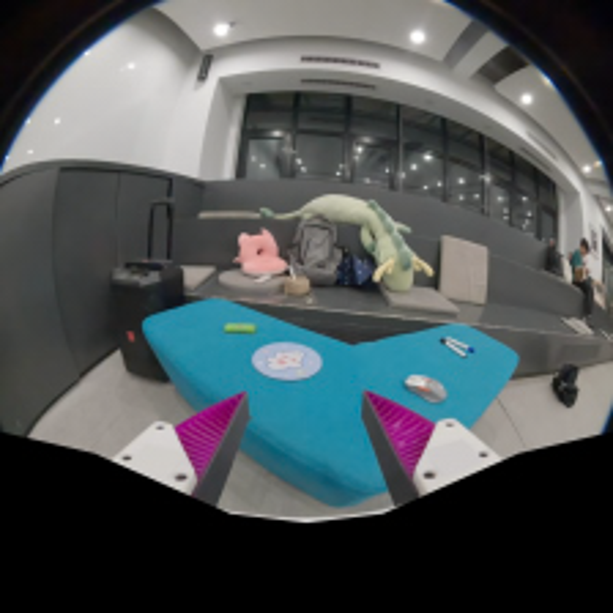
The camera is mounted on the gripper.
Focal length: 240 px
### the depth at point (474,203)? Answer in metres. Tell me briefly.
The depth is 2.68 m.

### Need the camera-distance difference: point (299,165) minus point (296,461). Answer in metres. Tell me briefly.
2.34 m more distance.

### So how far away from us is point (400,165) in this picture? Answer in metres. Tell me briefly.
2.62 m from the camera.

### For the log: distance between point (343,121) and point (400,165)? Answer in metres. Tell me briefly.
Straight line: 0.98 m.

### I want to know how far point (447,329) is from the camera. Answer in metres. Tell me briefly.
About 1.00 m.

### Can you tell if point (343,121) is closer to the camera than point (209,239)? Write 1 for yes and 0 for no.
0

